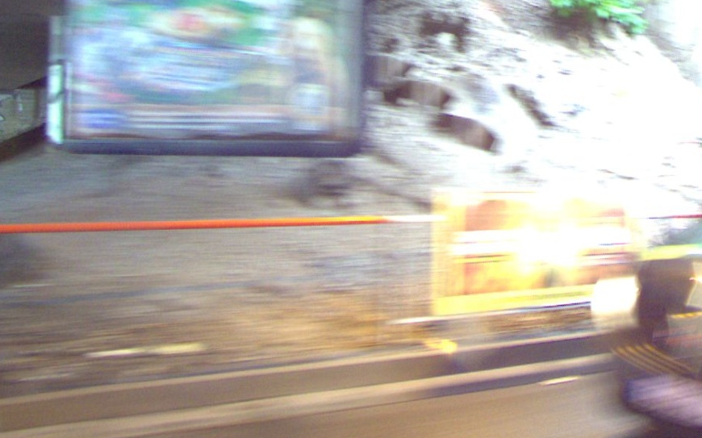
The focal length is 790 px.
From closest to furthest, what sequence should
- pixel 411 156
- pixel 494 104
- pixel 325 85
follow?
pixel 325 85 → pixel 411 156 → pixel 494 104

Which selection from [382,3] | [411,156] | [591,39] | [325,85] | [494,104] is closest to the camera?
[325,85]

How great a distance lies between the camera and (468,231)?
5.90m

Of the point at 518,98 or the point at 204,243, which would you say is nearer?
the point at 204,243

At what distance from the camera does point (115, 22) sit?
9393 millimetres

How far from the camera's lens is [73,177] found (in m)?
10.9

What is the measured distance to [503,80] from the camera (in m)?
10.5

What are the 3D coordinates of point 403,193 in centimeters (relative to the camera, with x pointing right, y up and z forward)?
(56, 25, 829)

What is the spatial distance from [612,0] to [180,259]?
7.66 metres

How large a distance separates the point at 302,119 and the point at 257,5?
50.4 inches

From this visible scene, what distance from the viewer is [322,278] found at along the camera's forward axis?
6.91 metres

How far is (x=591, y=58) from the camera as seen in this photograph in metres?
11.4

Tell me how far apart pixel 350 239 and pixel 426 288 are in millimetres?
1057

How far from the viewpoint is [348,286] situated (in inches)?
267

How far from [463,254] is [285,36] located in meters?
3.55

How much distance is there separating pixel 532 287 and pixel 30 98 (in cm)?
4036

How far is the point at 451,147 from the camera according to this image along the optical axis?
930 centimetres

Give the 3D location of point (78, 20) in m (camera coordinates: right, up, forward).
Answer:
(-3.06, 2.20, 9.59)

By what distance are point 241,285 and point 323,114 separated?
7.15 ft

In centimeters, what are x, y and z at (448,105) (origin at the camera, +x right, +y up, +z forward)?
(124, 141, 1009)

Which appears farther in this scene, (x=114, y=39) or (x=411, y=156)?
(x=114, y=39)

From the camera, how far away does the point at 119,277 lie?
22.4ft

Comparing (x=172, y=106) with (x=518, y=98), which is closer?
(x=172, y=106)
